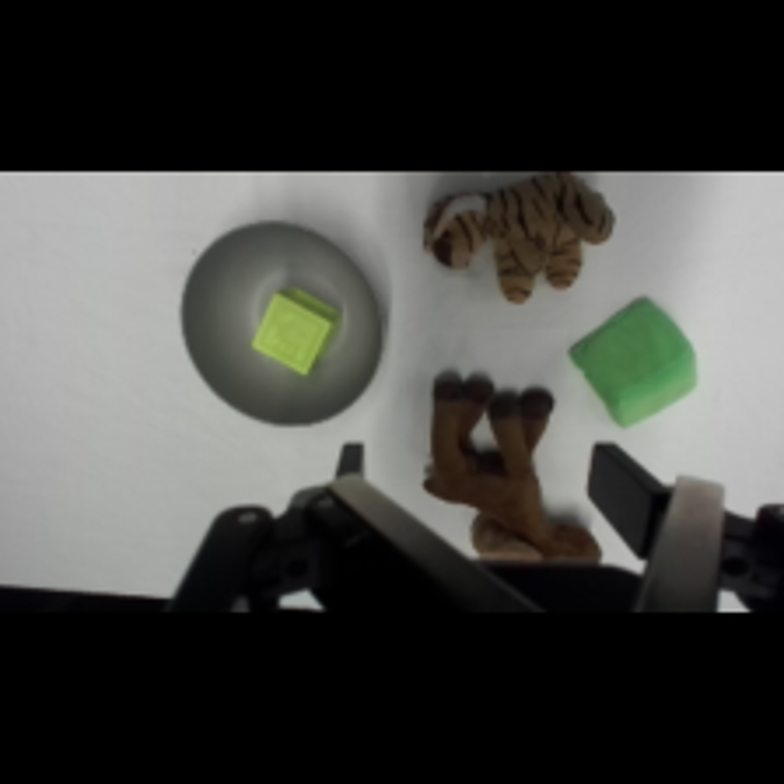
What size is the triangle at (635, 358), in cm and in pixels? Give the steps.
Actual span ~ 9.1 cm
Edges: (607, 318), (668, 404)
Apparent span = sqrt((668 - 607)**2 + (404 - 318)**2) = 105 px
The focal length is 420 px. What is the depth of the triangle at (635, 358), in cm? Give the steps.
Depth = focal length * actual span / apparent span = 420 * 9.1 / 105 = 36.4 cm
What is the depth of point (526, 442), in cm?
41.6
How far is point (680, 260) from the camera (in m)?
0.37
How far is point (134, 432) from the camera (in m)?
0.48
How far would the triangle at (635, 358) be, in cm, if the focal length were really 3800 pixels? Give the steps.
Depth = focal length * actual span / apparent span = 3800 * 9.1 / 105 = 329.3 cm
